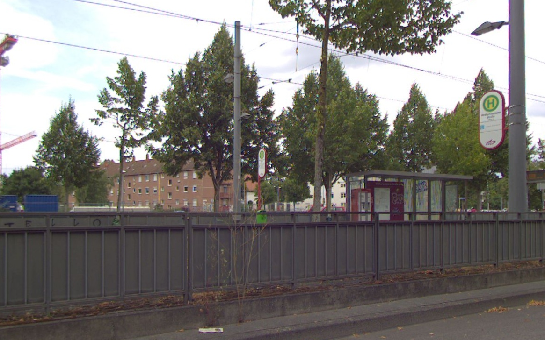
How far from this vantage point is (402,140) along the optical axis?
40906 millimetres

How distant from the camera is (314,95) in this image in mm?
6759

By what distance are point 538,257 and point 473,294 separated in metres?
3.12

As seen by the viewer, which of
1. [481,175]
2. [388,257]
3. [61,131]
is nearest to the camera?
[388,257]

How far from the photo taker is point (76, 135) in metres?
26.7

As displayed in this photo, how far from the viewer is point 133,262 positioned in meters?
4.65

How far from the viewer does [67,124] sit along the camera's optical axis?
2580 centimetres

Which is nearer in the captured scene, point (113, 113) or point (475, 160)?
point (113, 113)

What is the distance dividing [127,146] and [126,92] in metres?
1.83

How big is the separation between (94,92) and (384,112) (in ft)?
82.5

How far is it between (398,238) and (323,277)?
1.38 metres

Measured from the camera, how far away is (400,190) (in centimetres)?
2467

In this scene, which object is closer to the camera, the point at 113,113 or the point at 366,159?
the point at 113,113

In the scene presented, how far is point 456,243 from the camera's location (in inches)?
297

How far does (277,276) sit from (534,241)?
5862 millimetres

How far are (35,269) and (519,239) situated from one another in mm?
8073

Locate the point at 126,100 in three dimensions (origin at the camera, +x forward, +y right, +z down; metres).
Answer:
(16.14, -5.17, -2.36)

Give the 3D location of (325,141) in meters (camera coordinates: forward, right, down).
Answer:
(21.70, 2.44, -1.27)

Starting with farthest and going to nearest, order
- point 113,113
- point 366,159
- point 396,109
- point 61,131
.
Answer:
point 396,109, point 366,159, point 61,131, point 113,113

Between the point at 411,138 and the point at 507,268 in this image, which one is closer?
the point at 507,268

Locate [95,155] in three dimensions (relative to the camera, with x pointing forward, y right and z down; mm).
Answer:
(27628, -10779, -849)

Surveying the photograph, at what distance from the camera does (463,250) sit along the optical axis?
763cm

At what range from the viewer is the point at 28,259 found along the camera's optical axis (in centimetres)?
411
